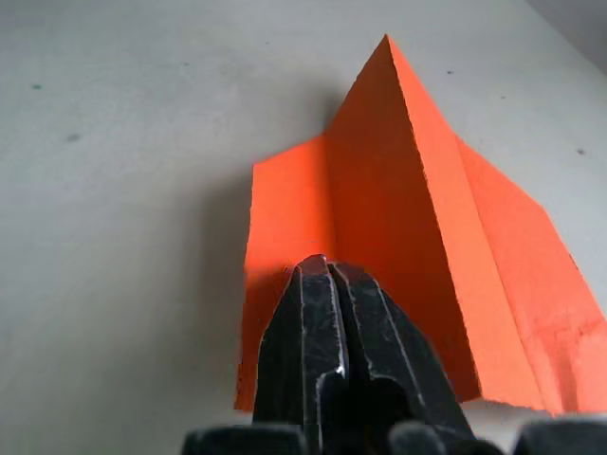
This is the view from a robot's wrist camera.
Q: Are the camera and the spot at <433, 203> separated by more than 0.06 meters? True or false?
A: True
Q: Are the camera and the spot at <108, 63> separated by more than 0.1 meters? True or false?
A: True
Q: Are the camera and the spot at <141, 170> separated by more than 0.09 meters? True or false?
A: True
Q: Are the camera and the spot at <153, 271> separated by more than 0.08 meters? True or false?
A: True
Q: Are the camera and the spot at <429, 171> separated by more than 0.05 meters? True or false?
A: True
Q: Are the camera and the spot at <488, 253> separated by more than 0.29 meters? True or false?
A: False
